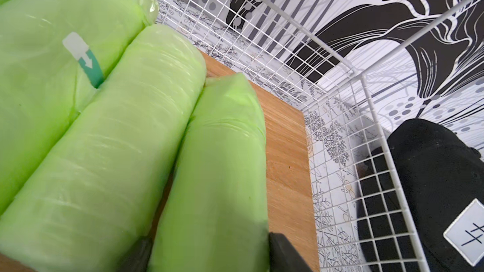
### Listing the black cap at <458, 197> and the outer green roll at <79, 213> by position from left to right, someone accidentally reversed the order. Which ended up first, the outer green roll at <79, 213> or the black cap at <458, 197>?
A: the black cap
B: the outer green roll
A

### If the photo were mistakenly rotated 180 degrees and then flipped left-to-right, which side of centre would the outer green roll at <79, 213> be on, left or right?
A: left
B: right
A

### With the gripper at the image centre, which of its sides is more likely to bump the black cap at <458, 197>, right or left?
A: right
B: left
A

### Suppose someone stood far beyond both objects, looking straight back toward the camera. Which would be nearer to them, the outer green roll at <79, 213> or the black cap at <458, 197>?
A: the black cap
B: the outer green roll
A

